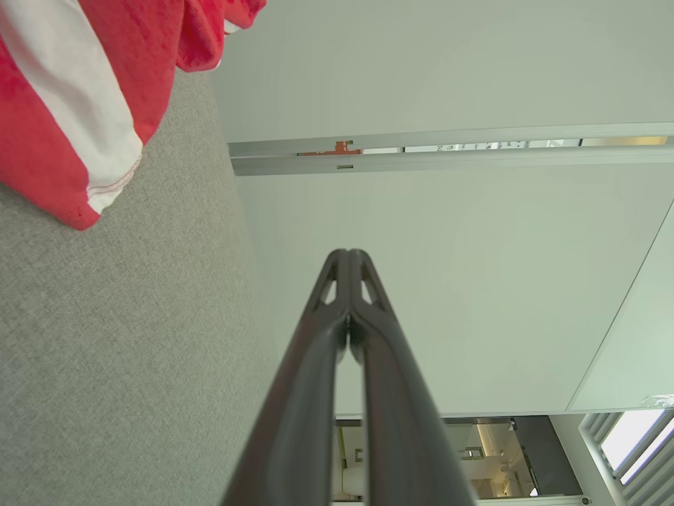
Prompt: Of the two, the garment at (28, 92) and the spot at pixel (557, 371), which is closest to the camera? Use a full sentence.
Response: Checking the garment at (28, 92) against the spot at pixel (557, 371), the one with less depth is the garment at (28, 92).

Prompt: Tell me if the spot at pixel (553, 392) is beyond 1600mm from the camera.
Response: No

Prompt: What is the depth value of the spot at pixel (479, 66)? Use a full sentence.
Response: The distance between the lens and the spot at pixel (479, 66) is 611mm.

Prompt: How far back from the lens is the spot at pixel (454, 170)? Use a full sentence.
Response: Relative to the camera, the spot at pixel (454, 170) sits at a depth of 727mm.

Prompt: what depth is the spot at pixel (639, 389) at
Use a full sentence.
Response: The spot at pixel (639, 389) lies at roughly 1060mm from the camera.

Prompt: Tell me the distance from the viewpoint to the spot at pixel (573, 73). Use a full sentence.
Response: In this image, the depth of the spot at pixel (573, 73) is roughly 609mm.

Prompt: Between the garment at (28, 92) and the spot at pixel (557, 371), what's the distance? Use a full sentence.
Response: Between the garment at (28, 92) and the spot at pixel (557, 371), the distance is 1303mm.

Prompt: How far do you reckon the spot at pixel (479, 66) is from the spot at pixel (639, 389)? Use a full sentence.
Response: A string stretched from the spot at pixel (479, 66) to the spot at pixel (639, 389) would measure 1142mm.

